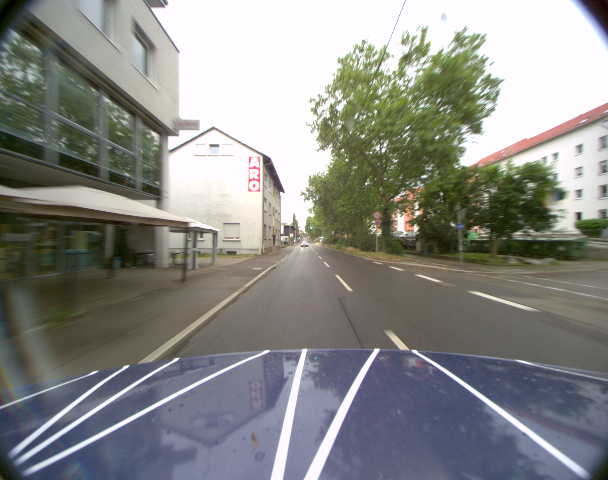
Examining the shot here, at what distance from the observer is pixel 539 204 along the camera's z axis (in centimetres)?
1281

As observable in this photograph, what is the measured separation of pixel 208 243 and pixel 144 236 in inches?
399

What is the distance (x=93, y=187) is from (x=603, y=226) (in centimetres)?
3655

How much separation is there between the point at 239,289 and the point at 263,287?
2.70ft

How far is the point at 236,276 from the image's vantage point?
31.9ft

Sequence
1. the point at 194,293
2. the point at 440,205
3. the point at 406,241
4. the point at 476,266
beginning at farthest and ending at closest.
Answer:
1. the point at 406,241
2. the point at 440,205
3. the point at 476,266
4. the point at 194,293

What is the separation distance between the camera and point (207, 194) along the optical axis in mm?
21943

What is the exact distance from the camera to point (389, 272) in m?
10.3

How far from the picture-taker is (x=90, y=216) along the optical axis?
13.6 feet

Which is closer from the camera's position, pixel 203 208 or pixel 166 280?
pixel 166 280

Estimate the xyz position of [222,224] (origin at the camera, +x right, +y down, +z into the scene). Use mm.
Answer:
(-8548, -1833, 21958)

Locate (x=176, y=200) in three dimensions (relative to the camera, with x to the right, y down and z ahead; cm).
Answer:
(-1381, -449, 2288)

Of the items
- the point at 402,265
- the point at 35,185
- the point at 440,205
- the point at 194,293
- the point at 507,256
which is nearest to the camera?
the point at 194,293

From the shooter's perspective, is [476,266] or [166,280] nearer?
[166,280]

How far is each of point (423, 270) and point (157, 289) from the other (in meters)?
12.2

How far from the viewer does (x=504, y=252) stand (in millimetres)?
17933

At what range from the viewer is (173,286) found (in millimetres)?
7244

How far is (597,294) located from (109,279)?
16368 mm

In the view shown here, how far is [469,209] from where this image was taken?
47.9 ft

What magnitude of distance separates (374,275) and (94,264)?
501 inches

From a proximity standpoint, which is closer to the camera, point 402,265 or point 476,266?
point 402,265

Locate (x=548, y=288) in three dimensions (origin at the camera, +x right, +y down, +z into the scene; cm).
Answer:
(870, 164, 763)

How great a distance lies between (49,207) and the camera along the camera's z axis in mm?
3963
